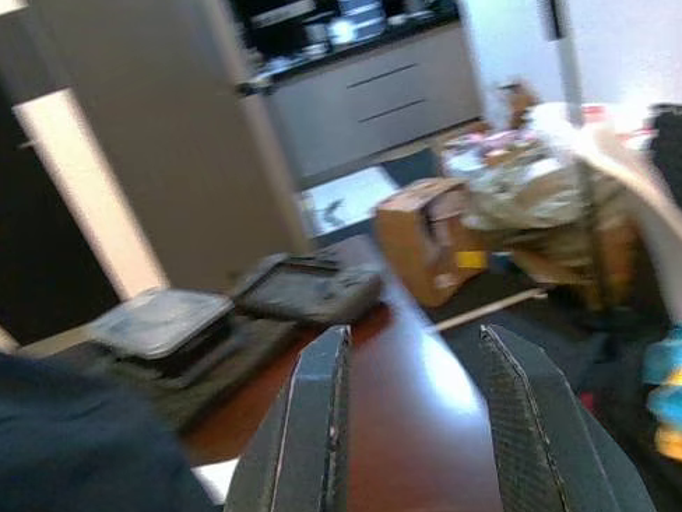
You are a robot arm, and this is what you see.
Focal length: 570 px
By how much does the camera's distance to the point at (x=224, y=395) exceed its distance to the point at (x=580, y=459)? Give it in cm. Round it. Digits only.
47
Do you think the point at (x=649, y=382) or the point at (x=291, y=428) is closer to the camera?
point at (x=291, y=428)
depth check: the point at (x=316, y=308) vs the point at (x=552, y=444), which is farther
point at (x=316, y=308)
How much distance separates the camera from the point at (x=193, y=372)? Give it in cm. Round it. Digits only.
56
